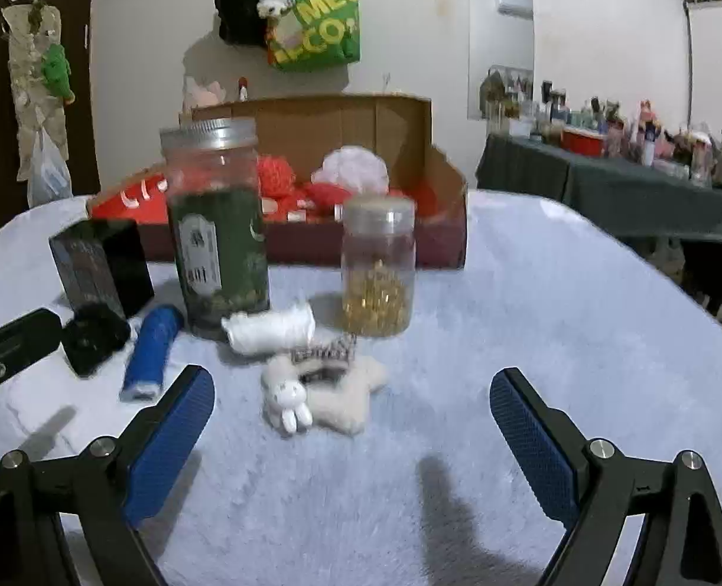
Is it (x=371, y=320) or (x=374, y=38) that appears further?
(x=374, y=38)

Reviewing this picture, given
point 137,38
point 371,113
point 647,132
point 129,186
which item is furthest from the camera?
point 137,38

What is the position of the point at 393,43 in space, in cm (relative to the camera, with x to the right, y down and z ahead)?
(13.6, -96.2, 117.4)

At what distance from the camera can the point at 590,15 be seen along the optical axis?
1012 mm

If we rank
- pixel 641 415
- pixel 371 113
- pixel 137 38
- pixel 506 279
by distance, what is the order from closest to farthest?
pixel 641 415 < pixel 506 279 < pixel 371 113 < pixel 137 38

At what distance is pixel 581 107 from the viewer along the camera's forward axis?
124.2 cm

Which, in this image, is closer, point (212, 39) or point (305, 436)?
point (305, 436)

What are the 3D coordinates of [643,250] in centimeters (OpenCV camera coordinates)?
(103.9, -13.5, 103.9)

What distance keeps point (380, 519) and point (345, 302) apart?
0.130 m

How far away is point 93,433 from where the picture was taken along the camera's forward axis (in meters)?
0.134

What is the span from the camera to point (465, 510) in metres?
0.116

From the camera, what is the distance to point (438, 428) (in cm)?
15.3

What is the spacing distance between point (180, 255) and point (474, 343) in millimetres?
177

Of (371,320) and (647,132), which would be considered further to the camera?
(647,132)

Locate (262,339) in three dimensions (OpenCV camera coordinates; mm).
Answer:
(-51, 24, 183)

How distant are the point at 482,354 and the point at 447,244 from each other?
0.359 feet

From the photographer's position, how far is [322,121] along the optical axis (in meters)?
0.470

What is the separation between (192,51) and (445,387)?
5.366 ft

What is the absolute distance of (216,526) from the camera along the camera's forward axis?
0.107m

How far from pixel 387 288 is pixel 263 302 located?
0.076 m

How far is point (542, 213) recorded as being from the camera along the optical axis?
444mm

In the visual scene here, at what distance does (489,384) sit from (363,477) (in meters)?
0.083

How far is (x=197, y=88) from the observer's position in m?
1.239
